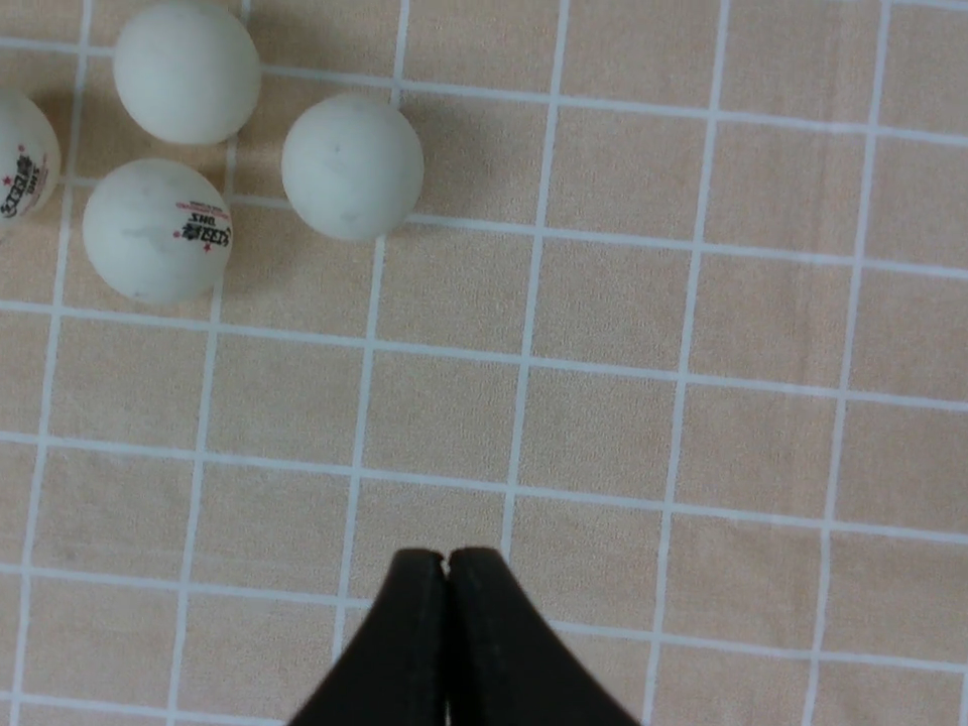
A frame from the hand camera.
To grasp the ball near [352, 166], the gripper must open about 39 millimeters.
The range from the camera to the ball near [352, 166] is 240 millimeters.
